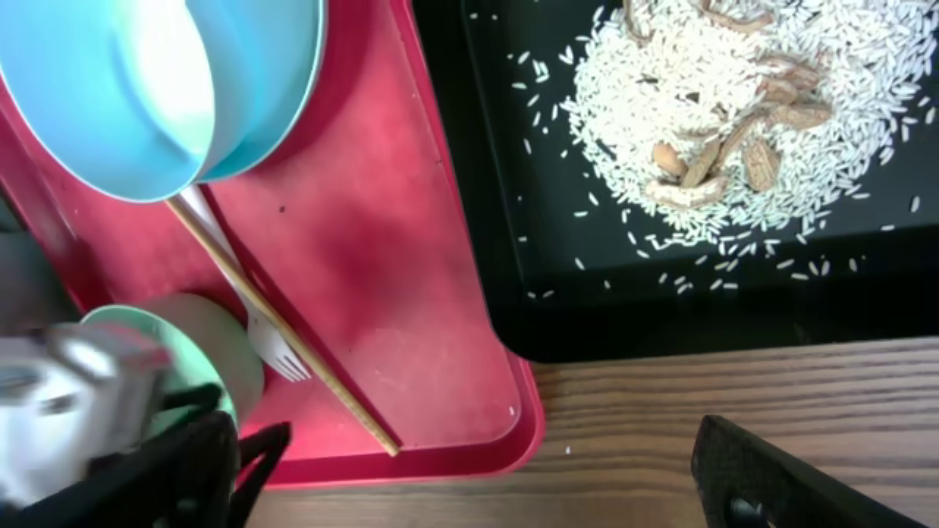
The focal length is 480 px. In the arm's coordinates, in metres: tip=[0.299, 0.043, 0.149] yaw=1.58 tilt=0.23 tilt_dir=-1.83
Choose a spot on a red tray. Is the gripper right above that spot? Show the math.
Red tray: at (341, 219)
Going straight down, the gripper lands at: (537, 222)
Error right in the image ~ -0.108 m
Error up in the image ~ -0.007 m
Image right, in the arm's axes = (cos(yaw), sin(yaw)) = (cos(1.58), sin(1.58)) = (-0.009, 1.000)
Image up, in the arm's axes = (-sin(yaw), cos(yaw)) = (-1.000, -0.009)
Move = error right * image right + error up * image up = -0.108 * (-0.009, 1.000) + (-0.007) * (-1.000, -0.009) = (0.008, -0.108) m
Goal = tip + move = (0.299, 0.043) + (0.008, -0.108) = (0.307, -0.065) m
Distance to move = sqrt(0.008**2 + (-0.108)**2) = 0.108 m
Lined up (within 0.02 m)? 0.108 >= 0.02, so no
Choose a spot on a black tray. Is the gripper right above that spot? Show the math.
Black tray: at (631, 320)
Going straight down, the gripper lands at: (537, 222)
Error right in the image ~ 0.051 m
Error up in the image ~ -0.043 m
Image right, in the arm's axes = (cos(yaw), sin(yaw)) = (cos(1.58), sin(1.58)) = (-0.009, 1.000)
Image up, in the arm's axes = (-sin(yaw), cos(yaw)) = (-1.000, -0.009)
Move = error right * image right + error up * image up = 0.051 * (-0.009, 1.000) + (-0.043) * (-1.000, -0.009) = (0.043, 0.051) m
Goal = tip + move = (0.299, 0.043) + (0.043, 0.051) = (0.342, 0.094) m
Distance to move = sqrt(0.043**2 + 0.051**2) = 0.067 m
Lined up (within 0.02 m)? 0.067 >= 0.02, so no
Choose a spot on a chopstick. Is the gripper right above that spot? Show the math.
Chopstick: at (308, 354)
Going straight down, the gripper lands at: (537, 222)
Error right in the image ~ -0.137 m
Error up in the image ~ -0.095 m
Image right, in the arm's axes = (cos(yaw), sin(yaw)) = (cos(1.58), sin(1.58)) = (-0.009, 1.000)
Image up, in the arm's axes = (-sin(yaw), cos(yaw)) = (-1.000, -0.009)
Move = error right * image right + error up * image up = -0.137 * (-0.009, 1.000) + (-0.095) * (-1.000, -0.009) = (0.096, -0.136) m
Goal = tip + move = (0.299, 0.043) + (0.096, -0.136) = (0.395, -0.093) m
Distance to move = sqrt(0.096**2 + (-0.136)**2) = 0.166 m
Lined up (within 0.02 m)? 0.166 >= 0.02, so no
